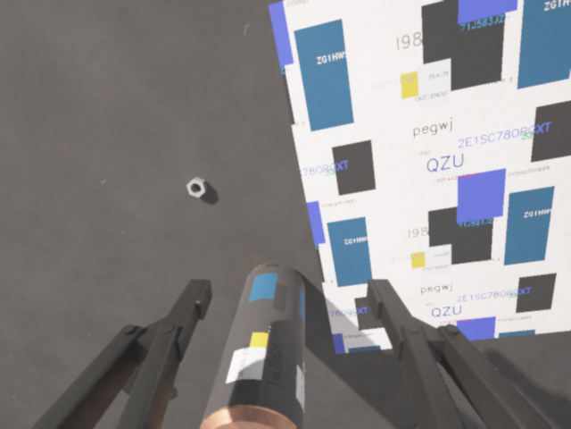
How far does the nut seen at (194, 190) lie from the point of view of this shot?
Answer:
Approximately 23.5 cm.
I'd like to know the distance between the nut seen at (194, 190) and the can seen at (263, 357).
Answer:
Approximately 13.4 cm.
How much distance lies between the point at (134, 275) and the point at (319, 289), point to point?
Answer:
Approximately 17.1 cm.
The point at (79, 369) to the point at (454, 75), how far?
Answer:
Approximately 44.9 cm.
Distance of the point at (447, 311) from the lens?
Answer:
Approximately 26.8 cm.
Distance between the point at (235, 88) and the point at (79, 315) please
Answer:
Approximately 27.0 cm.
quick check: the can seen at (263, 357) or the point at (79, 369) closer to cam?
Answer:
The can seen at (263, 357).
